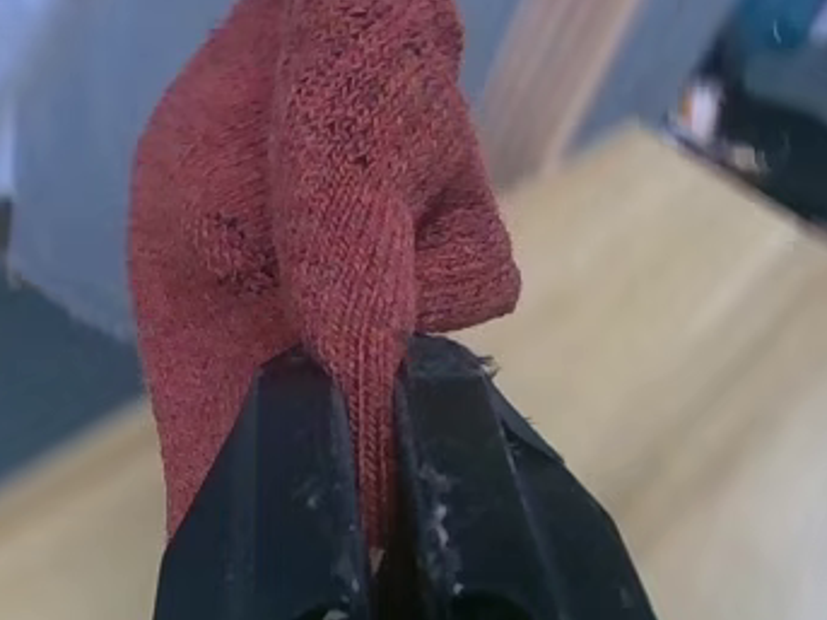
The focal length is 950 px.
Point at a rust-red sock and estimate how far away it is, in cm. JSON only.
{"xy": [329, 201], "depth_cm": 9.3}
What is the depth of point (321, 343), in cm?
8.8
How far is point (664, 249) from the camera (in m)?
0.430
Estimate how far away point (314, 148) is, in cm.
9.5
